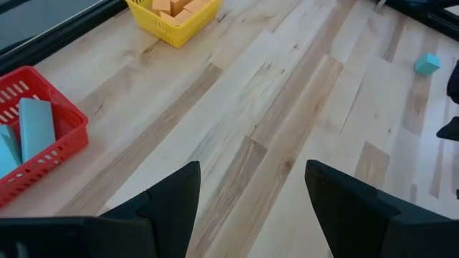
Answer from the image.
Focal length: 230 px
> Straight-line distance, gripper fingertips to the light blue block at (36, 114)?
12.0 inches
